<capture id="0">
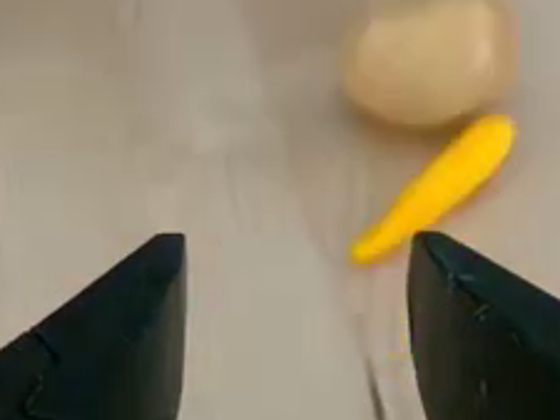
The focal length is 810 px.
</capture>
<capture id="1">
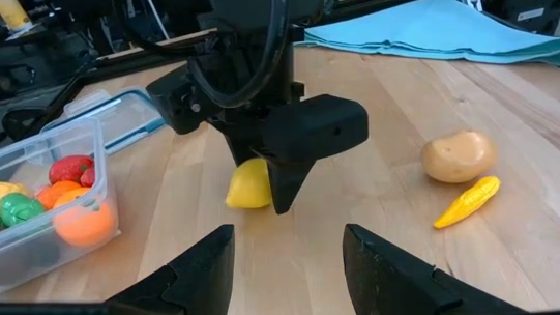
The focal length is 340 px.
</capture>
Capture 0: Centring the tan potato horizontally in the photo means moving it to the left.
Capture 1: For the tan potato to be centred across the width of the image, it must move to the left.
